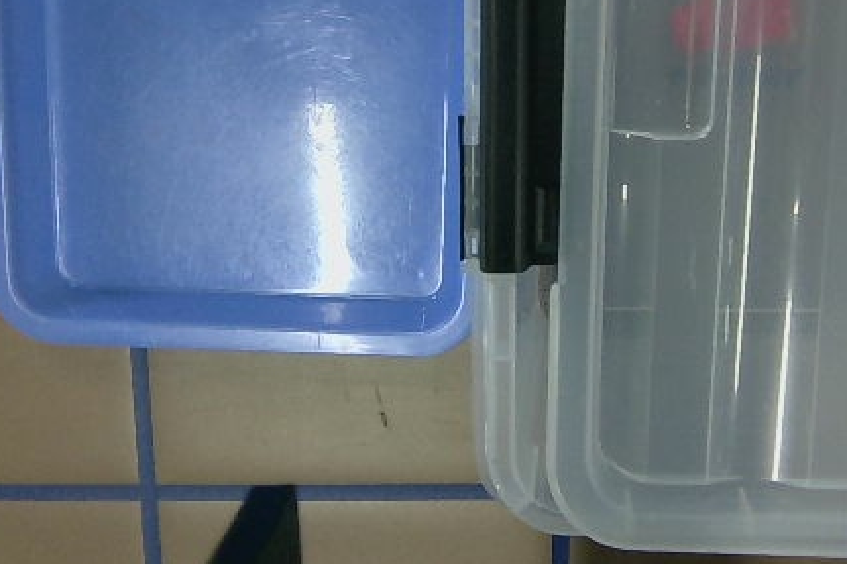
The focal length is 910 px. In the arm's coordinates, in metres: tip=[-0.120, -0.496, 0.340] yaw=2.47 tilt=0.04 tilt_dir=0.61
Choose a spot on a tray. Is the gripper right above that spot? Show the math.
Tray: pixel (230, 24)
Where the gripper would land: (552, 259)
Gap right in the picture ≈ -0.166 m
Gap up in the picture ≈ 0.088 m
Picture right, in the arm's axes = (cos(yaw), sin(yaw)) = (cos(2.47), sin(2.47)) = (-0.783, 0.622)
Picture up, in the arm's axes = (-sin(yaw), cos(yaw)) = (-0.622, -0.783)
Move = gap right × picture right + gap up × picture up = -0.166 × (-0.783, 0.622) + 0.088 × (-0.622, -0.783) = (0.075, -0.172) m
New position = tip + move = (-0.120, -0.496) + (0.075, -0.172) = (-0.045, -0.668) m
Distance to move = √(0.075² + (-0.172)²) = 0.188 m
Lined up (within 0.02 m)? 0.188 ≥ 0.02, so no
